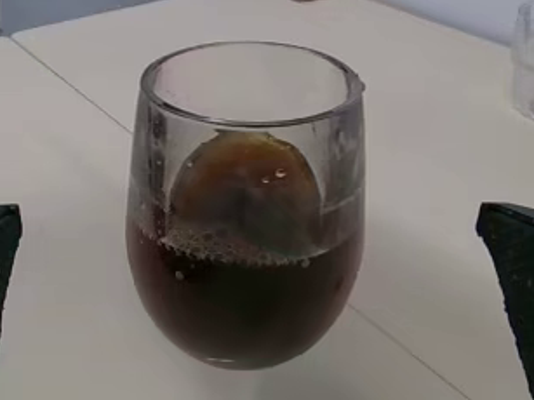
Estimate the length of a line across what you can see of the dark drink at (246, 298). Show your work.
Actual span ≈ 6.1 cm
Edge pixels: (140, 293), (345, 304)
Apparent span = sqrt((345 - 140)^2 + (304 - 293)^2) = 205 px
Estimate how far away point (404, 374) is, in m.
0.326
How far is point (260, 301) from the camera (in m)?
0.187
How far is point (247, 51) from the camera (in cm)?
20.6
